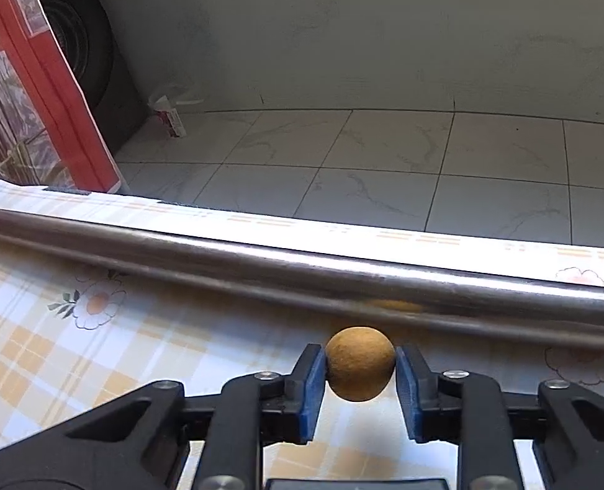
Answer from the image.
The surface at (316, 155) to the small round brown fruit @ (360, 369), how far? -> 43.7 inches
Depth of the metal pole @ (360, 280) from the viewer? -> 7.9 inches
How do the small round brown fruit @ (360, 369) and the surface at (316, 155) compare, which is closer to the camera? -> the small round brown fruit @ (360, 369)
